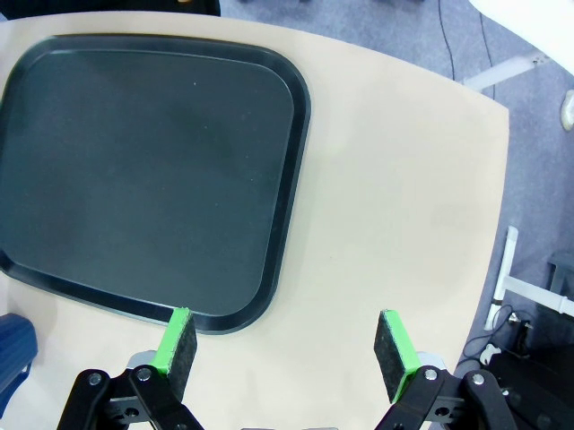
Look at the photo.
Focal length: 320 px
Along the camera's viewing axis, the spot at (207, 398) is 310 millimeters out.
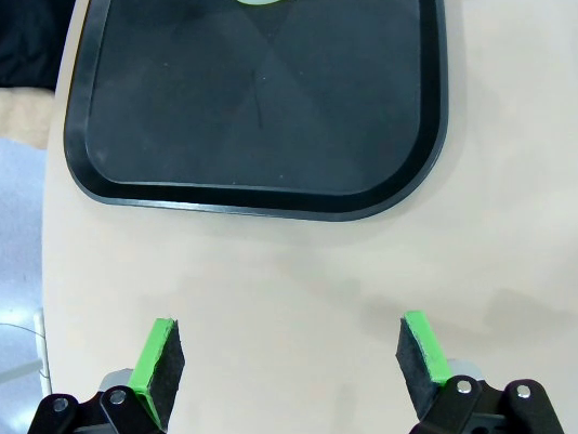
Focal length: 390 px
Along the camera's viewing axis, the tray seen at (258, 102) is 226 millimeters out.
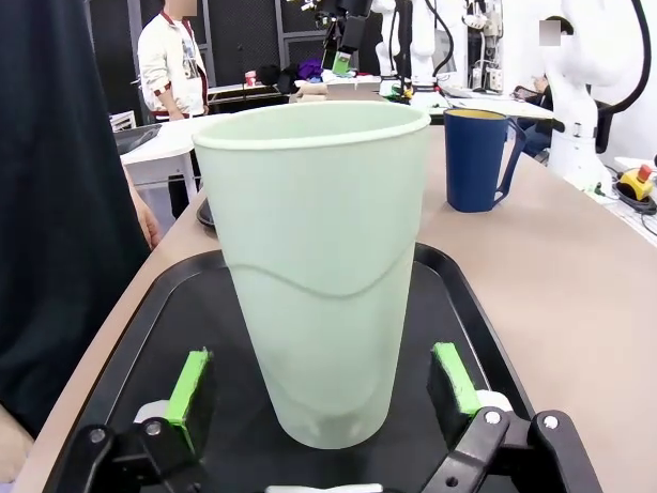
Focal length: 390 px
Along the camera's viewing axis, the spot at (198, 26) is 3955 millimeters out.
